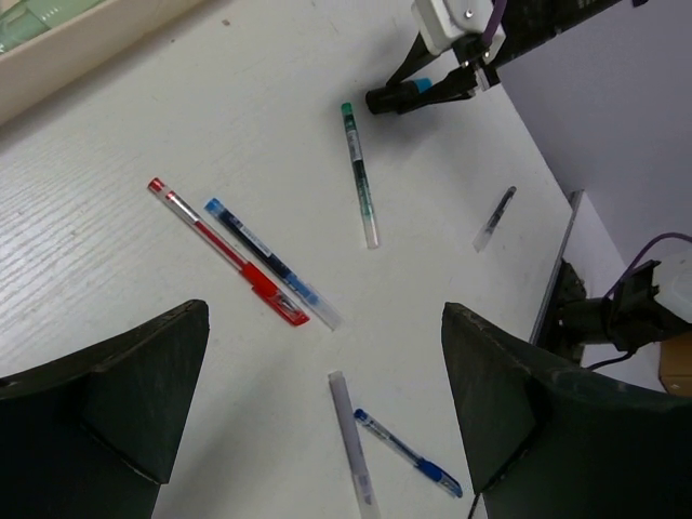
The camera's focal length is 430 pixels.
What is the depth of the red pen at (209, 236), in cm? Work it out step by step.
Actual size ≈ 14.7 cm
Opposite edges: (150, 181), (302, 323)
Size in pixels = √((302 - 150)² + (323 - 181)²) = 208 px
Distance from the camera = focal length × actual size / size in pixels = 430 × 14.7 / 208 = 30.4 cm
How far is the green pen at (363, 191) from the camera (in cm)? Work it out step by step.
Actual size ≈ 14.3 cm
Opposite edges: (346, 102), (374, 248)
Size in pixels = √((374 - 346)² + (248 - 102)²) = 149 px
Distance from the camera = focal length × actual size / size in pixels = 430 × 14.3 / 149 = 41.3 cm
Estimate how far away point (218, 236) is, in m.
0.297
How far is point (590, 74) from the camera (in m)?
0.626
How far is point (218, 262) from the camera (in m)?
0.300
